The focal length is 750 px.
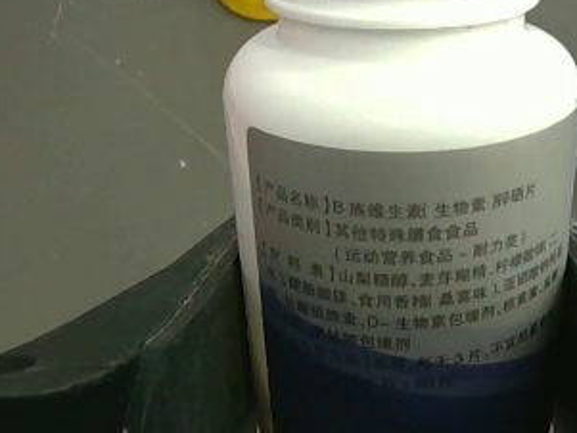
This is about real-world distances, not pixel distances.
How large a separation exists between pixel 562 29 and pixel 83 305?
20.22 inches

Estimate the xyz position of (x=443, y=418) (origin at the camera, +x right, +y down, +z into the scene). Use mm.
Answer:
(21, 27, 103)

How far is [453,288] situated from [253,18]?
0.575m

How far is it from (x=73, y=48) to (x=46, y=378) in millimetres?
561

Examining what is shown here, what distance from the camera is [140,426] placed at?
0.250 feet

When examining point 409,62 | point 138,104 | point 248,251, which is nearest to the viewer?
point 409,62

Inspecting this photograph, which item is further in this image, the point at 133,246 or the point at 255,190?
the point at 133,246

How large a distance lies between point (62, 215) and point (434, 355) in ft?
1.481

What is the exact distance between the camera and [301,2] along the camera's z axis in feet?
0.292

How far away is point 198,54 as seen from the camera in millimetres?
611

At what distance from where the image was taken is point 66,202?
524mm

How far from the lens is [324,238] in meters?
0.094

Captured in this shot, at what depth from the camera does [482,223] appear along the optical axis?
9.1cm

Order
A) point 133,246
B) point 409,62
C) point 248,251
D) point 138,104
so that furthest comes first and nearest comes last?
point 138,104 > point 133,246 > point 248,251 > point 409,62

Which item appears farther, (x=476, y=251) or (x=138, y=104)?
(x=138, y=104)

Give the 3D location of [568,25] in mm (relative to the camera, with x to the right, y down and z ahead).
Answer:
(283, -193, 715)

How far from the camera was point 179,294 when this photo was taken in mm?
102

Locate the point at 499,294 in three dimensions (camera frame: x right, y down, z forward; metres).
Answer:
(0.028, 0.010, 0.097)

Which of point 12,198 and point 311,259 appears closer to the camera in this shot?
point 311,259

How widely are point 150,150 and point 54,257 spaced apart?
0.102 meters

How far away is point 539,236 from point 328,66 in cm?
3.6

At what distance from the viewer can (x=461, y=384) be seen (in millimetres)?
101

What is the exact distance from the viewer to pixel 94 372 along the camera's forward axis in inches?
2.88
